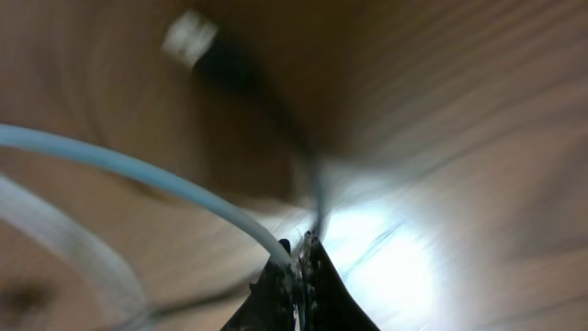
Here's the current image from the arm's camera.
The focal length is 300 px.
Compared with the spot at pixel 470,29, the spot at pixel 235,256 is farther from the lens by 2.7 cm.
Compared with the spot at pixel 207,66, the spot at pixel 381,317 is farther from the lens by 2.3 cm.
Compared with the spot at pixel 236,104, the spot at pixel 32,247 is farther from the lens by 2.1 cm.
